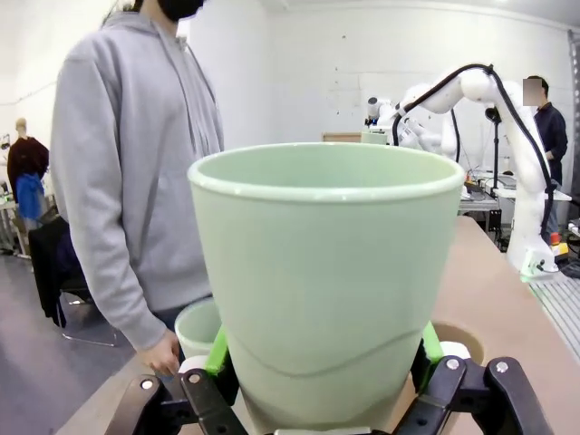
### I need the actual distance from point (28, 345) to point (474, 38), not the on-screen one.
about 535.2 cm

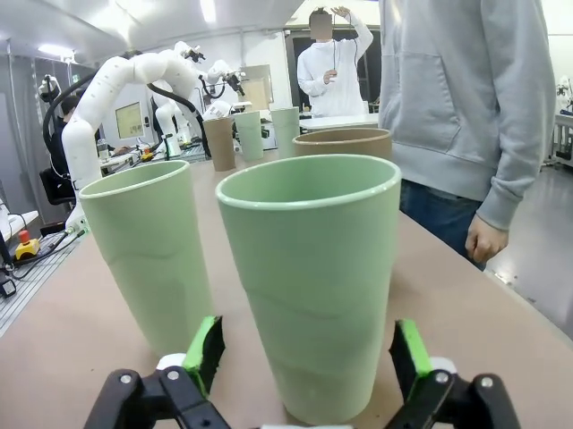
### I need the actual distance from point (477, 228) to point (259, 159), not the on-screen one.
about 71.4 cm

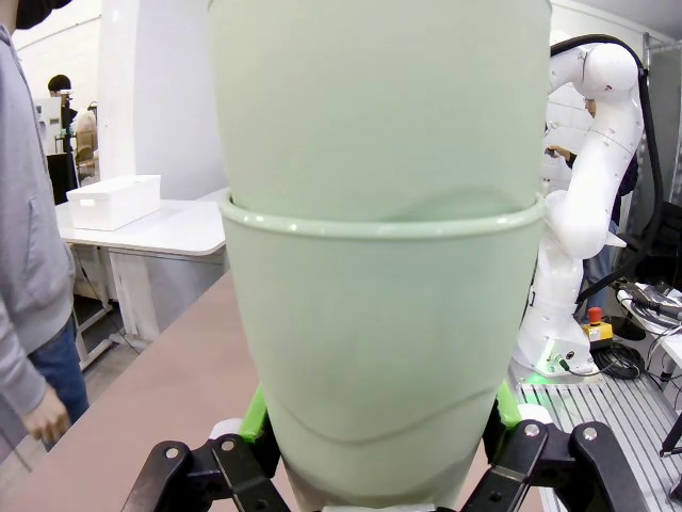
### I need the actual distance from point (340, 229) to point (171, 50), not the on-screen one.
about 246.7 cm

